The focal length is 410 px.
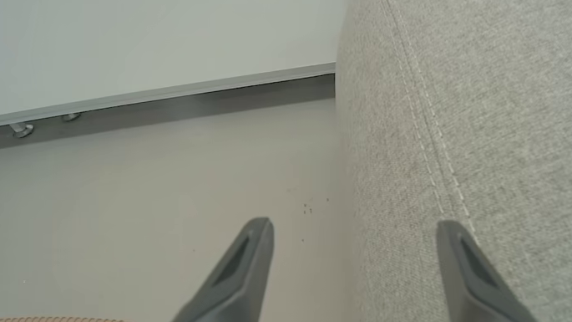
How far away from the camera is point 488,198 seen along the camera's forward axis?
0.422 feet

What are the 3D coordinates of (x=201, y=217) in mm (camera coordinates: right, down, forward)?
(-121, 83, 612)

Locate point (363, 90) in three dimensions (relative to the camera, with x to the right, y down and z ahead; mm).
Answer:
(46, -41, 240)

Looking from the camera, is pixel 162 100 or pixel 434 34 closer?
pixel 434 34

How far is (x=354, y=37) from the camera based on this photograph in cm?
28.9

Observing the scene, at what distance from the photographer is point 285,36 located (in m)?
0.675

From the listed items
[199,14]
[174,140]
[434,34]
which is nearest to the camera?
[434,34]

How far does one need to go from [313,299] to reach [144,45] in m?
0.476

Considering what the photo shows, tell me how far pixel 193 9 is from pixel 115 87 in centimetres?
20.2

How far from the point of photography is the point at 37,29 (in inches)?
26.47

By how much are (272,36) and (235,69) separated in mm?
87

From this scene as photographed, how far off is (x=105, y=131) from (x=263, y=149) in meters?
0.330

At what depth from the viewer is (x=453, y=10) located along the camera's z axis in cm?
20.5

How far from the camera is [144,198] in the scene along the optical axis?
66.7cm

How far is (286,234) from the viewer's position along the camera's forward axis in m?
0.554

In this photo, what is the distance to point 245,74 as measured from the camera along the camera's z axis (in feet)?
2.360

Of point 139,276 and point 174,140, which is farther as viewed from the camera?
point 174,140

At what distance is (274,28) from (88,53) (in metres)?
0.297

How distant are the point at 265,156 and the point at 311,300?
0.896 feet

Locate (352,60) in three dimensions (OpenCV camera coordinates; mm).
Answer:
(45, -67, 277)

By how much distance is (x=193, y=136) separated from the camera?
75.7 cm

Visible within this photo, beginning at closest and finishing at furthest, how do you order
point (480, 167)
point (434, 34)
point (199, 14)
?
point (480, 167) → point (434, 34) → point (199, 14)

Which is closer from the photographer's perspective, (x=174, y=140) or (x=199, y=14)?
(x=199, y=14)
